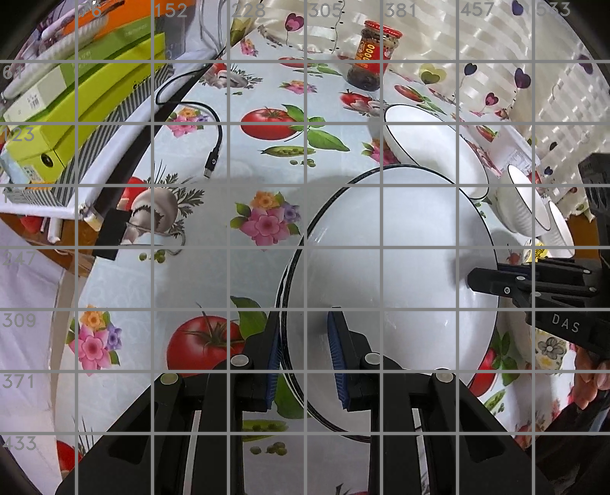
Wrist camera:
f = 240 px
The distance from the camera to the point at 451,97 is 433 millimetres.
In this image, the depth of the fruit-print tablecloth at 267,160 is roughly 219 millimetres.
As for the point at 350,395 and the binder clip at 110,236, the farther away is the binder clip at 110,236.
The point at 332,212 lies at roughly 129 millimetres from the camera.
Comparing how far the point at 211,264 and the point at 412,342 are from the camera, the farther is the point at 211,264.
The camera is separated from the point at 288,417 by 135 millimetres.
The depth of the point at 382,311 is 146 millimetres.
